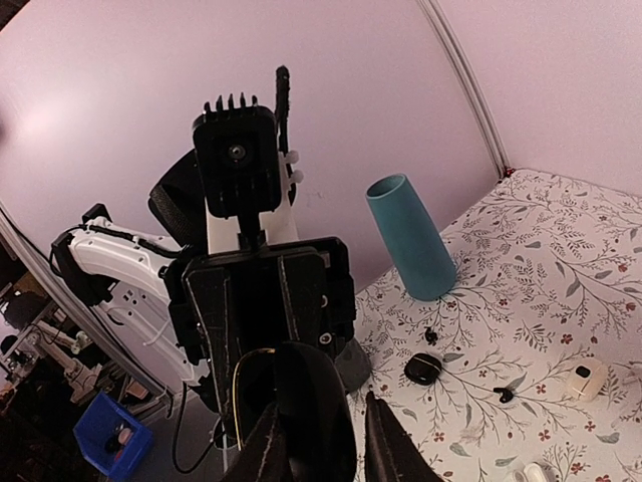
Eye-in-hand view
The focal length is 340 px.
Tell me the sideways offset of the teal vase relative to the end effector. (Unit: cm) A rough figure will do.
right by 14 centimeters
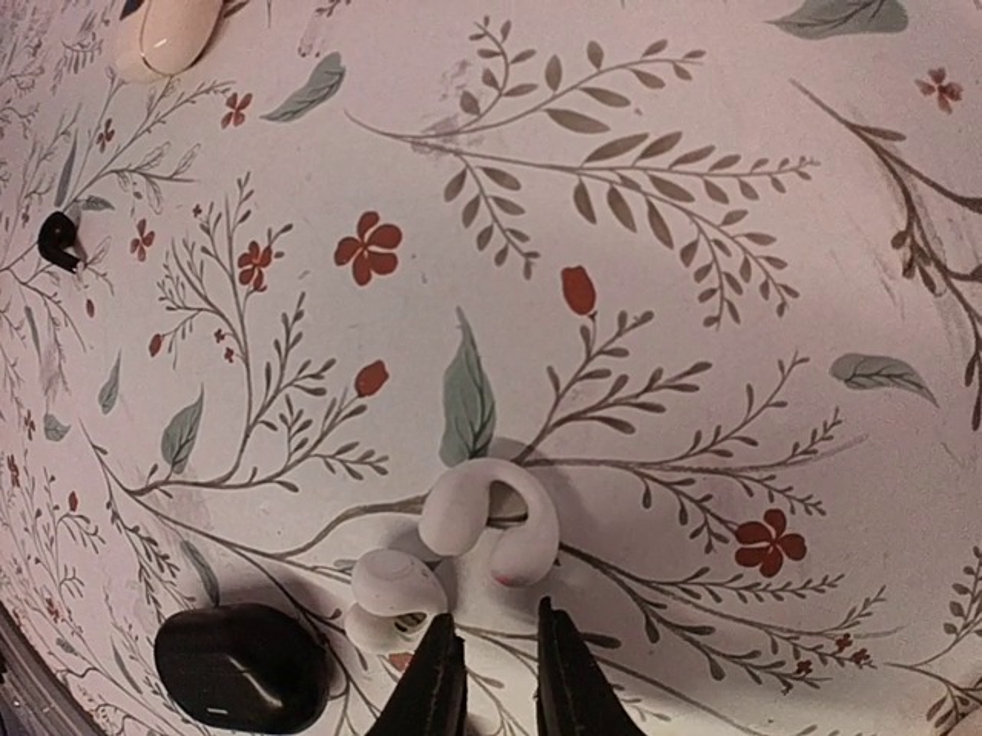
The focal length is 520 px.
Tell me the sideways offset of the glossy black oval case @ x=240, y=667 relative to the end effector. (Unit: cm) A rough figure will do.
left by 6 centimeters
